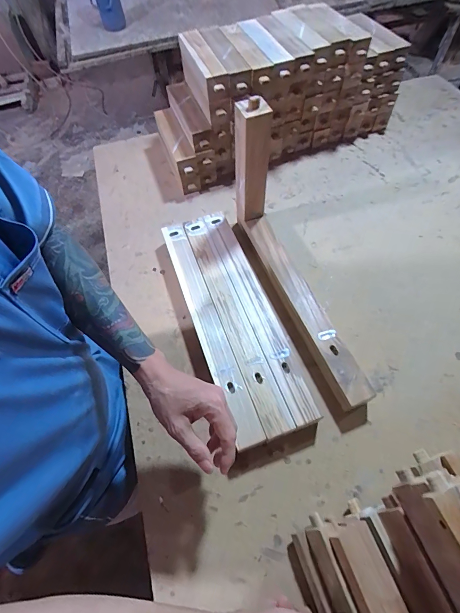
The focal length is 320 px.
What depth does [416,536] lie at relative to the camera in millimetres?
367

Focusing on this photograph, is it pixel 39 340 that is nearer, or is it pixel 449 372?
pixel 39 340

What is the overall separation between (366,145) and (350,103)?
0.12m

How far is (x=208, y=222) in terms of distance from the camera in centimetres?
66.6

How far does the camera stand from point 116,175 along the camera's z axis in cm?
83.7

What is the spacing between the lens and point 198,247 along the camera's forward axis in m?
0.64

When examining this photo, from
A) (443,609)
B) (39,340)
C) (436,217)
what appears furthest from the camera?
(436,217)

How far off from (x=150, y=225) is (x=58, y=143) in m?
2.15

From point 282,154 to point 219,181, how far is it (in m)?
0.19

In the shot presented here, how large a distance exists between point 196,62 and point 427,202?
1.900 ft

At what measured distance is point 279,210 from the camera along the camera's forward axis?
2.421ft

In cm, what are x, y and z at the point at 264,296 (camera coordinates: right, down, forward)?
(6.3, -1.9, 58.1)

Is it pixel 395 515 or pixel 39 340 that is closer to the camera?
pixel 39 340

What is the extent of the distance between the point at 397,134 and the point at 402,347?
0.63m

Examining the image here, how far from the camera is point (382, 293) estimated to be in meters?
0.61

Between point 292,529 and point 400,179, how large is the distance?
2.525 feet

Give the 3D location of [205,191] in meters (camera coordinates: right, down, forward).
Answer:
(-0.062, -0.288, 0.790)

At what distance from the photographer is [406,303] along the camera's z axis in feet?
1.95

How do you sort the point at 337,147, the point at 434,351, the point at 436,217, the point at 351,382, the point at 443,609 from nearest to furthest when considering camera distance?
the point at 443,609
the point at 351,382
the point at 434,351
the point at 436,217
the point at 337,147

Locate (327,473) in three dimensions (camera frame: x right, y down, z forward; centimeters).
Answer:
(14.5, 24.9, 47.1)

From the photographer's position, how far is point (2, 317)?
24.2 cm

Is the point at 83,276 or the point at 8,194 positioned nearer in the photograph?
the point at 8,194

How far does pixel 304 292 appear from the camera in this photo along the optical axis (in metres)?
0.57
